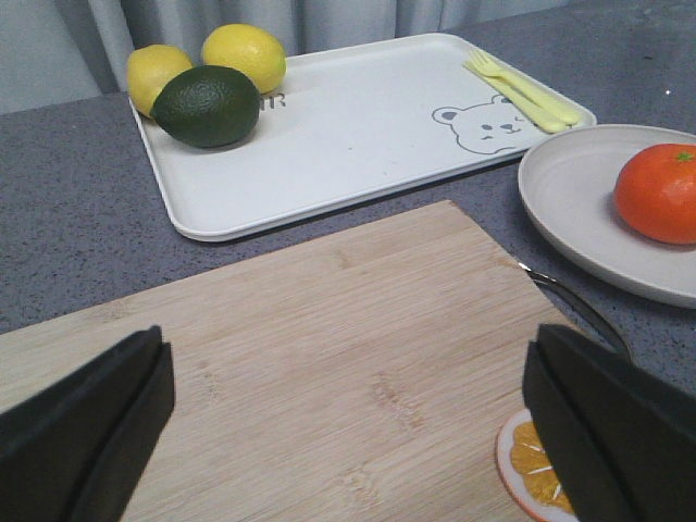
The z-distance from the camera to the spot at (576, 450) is 87 mm.
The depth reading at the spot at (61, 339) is 284 mm.
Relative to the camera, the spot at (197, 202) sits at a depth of 400 mm.
